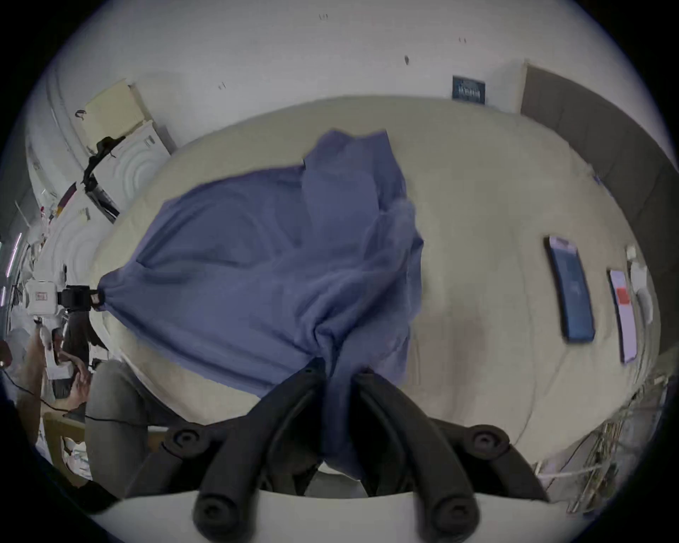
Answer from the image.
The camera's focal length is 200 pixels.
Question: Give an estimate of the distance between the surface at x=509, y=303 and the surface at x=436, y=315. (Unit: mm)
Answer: ~87 mm

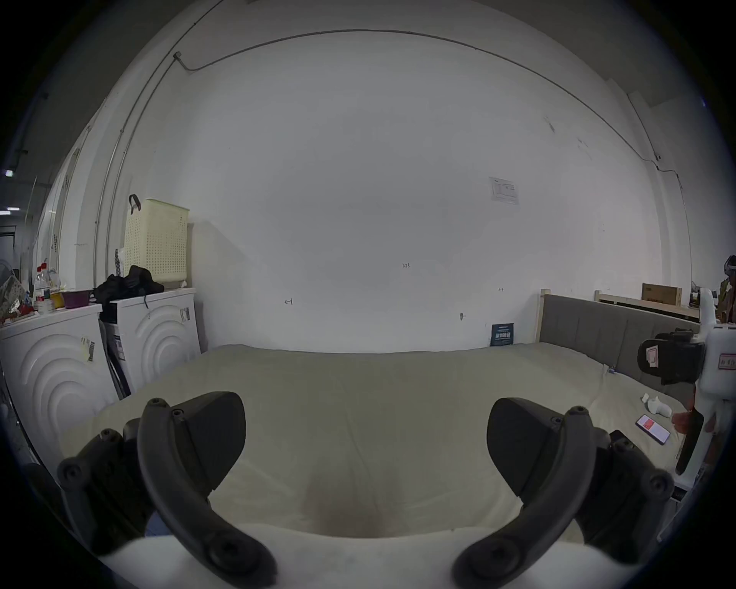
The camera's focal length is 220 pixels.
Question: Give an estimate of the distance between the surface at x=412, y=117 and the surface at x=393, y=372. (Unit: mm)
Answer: ~1474 mm

